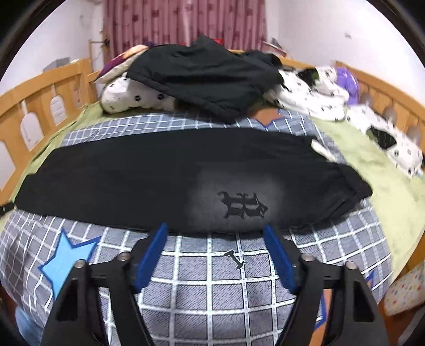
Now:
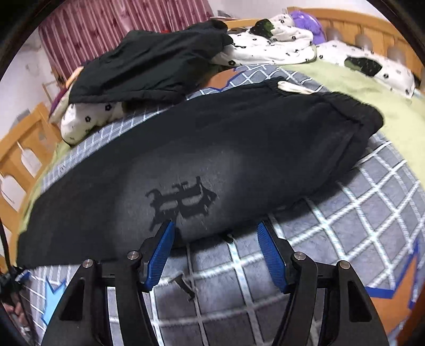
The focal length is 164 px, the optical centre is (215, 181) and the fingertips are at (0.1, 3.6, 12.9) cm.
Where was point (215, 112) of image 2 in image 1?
[262, 147]
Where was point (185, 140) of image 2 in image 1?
[245, 165]
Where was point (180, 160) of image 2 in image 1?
[240, 178]
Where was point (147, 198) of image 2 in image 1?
[218, 196]
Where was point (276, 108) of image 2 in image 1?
[308, 165]
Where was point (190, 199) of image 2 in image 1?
[251, 206]
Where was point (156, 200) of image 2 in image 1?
[225, 199]
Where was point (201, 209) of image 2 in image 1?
[259, 213]
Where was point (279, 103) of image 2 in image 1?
[311, 162]
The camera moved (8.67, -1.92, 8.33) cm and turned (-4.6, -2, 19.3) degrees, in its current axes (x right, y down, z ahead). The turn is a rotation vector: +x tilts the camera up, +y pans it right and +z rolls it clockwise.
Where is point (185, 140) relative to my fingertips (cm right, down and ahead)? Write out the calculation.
In image 1: (245, 165)
Lens distortion: small
With the camera's turn undone = (245, 165) rotated by (4.6, 2, -19.3) degrees = (242, 141)
Disparity in x = 242 - 185 = 57 px
Pixels from centre = 242 - 215 = 27 px
Depth = (focal length × move right - pixels from centre × move ahead) / disparity = (164 × 8.67 - 27 × 8.33) / 57 = (1421.88 - 224.91) / 57 = 1196.97 / 57 = 21.0 cm
Right of the camera ≈ -4.0 cm
Down from the camera ≈ -5.4 cm
From the fingertips = (right, down, depth) - fingertips = (-4.0, -5.4, 21.0) - (0.1, 3.6, 12.9) = (-4.1, -9.0, 8.1) cm
Would the fingertips close on that exact spot? no
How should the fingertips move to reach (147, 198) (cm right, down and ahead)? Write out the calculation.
In image 1: (218, 196)
Lens distortion: small
With the camera's turn undone = (218, 196) rotated by (4.6, 2, -19.3) degrees = (226, 180)
Disparity in x = 226 - 147 = 79 px
Pixels from centre = 226 - 215 = 11 px
Depth = (focal length × move right - pixels from centre × move ahead) / disparity = (164 × 8.67 - 11 × 8.33) / 79 = (1421.88 - 91.63) / 79 = 1330.25 / 79 = 16.8 cm
Right of the camera ≈ -7.5 cm
Down from the camera ≈ 1.9 cm
From the fingertips = (right, down, depth) - fingertips = (-7.5, 1.9, 16.8) - (0.1, 3.6, 12.9) = (-7.6, -1.7, 3.9) cm
Would the fingertips close on that exact spot? no
